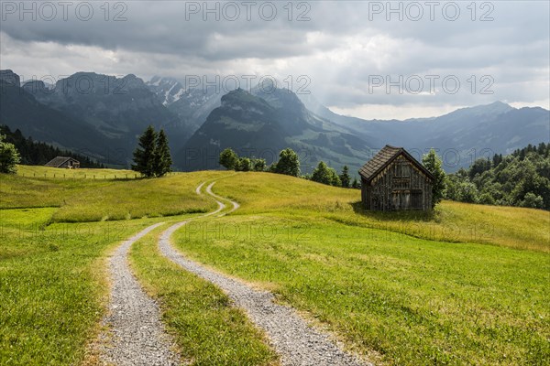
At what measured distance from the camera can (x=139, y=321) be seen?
43.3 feet

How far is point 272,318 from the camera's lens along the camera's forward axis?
44.1 ft

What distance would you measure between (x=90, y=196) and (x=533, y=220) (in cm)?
8131

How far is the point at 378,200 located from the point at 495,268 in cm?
2987

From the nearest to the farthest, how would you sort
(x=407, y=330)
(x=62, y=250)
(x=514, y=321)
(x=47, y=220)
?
(x=407, y=330) → (x=514, y=321) → (x=62, y=250) → (x=47, y=220)

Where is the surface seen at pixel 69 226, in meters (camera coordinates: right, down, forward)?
(-27.94, 5.91, 45.75)

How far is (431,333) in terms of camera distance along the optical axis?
12820 mm

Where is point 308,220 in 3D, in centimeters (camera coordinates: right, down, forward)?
(477, 542, 4800)

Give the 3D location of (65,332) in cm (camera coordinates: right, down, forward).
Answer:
(-724, 518, 1165)

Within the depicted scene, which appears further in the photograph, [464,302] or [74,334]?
[464,302]

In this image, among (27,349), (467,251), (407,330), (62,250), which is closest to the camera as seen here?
(27,349)

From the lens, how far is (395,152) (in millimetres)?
57500

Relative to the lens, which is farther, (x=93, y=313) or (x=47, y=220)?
(x=47, y=220)

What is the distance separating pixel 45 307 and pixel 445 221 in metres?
55.8

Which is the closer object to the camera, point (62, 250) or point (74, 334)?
point (74, 334)

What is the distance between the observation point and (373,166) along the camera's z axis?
2388 inches

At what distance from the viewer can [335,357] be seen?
10.8 m

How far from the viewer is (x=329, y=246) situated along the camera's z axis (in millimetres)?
30781

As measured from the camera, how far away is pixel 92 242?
3219cm

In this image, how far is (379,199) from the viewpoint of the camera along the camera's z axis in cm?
5772

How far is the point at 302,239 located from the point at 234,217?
18291mm

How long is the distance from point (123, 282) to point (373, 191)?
46.8 m

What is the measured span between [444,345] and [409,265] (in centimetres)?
1428
